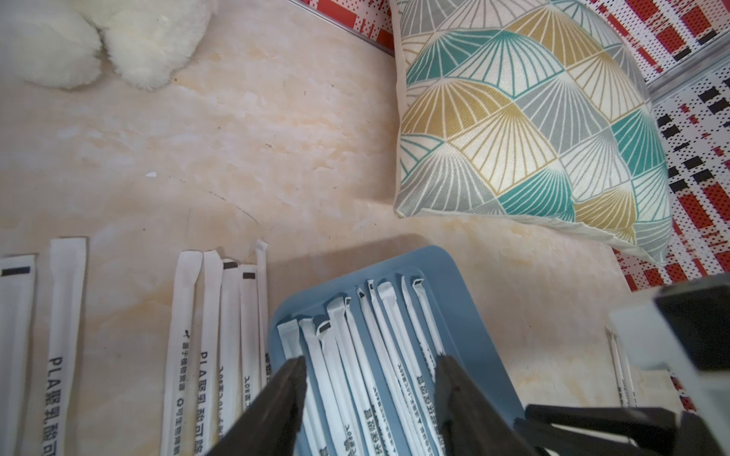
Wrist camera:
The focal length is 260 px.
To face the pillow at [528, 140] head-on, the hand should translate 14.4cm right and 4.8cm up.
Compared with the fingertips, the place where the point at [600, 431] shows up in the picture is lower.
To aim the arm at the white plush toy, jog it 17.7cm left and 12.4cm up.
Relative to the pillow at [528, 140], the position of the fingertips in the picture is lower.
